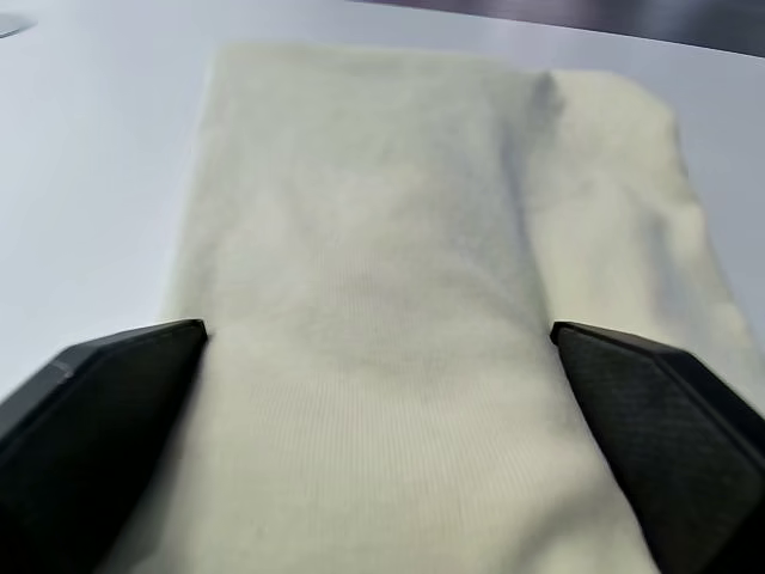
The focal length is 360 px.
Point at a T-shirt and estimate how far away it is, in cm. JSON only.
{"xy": [371, 240], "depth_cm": 10.3}
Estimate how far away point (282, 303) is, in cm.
9.6
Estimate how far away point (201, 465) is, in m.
0.075
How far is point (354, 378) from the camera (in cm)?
8.3
